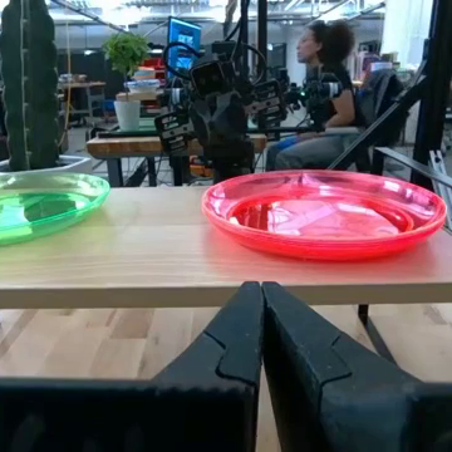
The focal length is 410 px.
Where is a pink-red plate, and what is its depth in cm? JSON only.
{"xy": [323, 215], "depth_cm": 30.2}
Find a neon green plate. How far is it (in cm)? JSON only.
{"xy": [14, 207], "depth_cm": 34.7}
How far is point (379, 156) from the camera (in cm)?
37.6
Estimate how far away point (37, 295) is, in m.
0.215
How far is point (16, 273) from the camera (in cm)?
23.3
